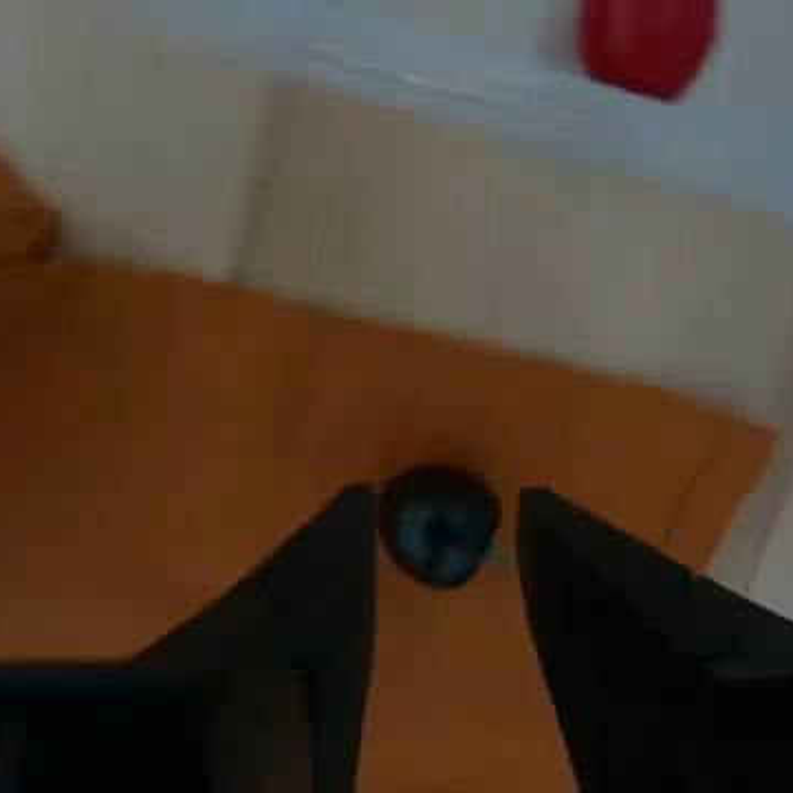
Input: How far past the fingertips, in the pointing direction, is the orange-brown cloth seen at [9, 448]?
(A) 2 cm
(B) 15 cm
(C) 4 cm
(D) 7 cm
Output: (C)
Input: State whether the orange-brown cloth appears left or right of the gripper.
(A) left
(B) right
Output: (A)
